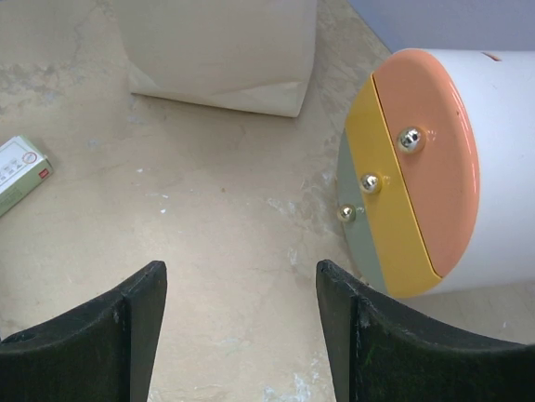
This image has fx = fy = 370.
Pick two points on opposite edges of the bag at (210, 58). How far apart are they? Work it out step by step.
Physical size ≈ 25.3 cm
Opposite edges: (129, 58), (313, 58)
Apparent size = 313 - 129 = 184 px
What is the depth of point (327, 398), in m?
0.417
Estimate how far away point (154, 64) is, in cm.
49.1
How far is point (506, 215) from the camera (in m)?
0.261
